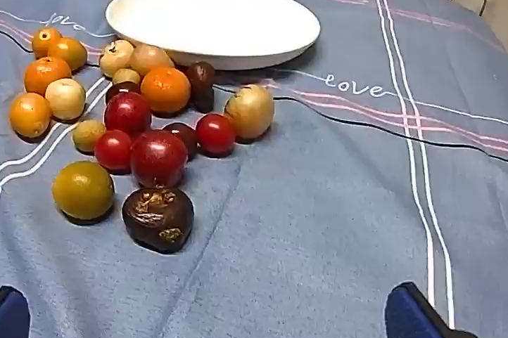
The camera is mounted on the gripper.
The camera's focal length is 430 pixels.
If this photo were printed as a transparency, would the dark wrinkled fruit at (156, 218) appear on the left or right when viewed face-down?
Right
Would cropping away the right half of this picture keep the yellow-green fruit at (82, 190) in view?
Yes
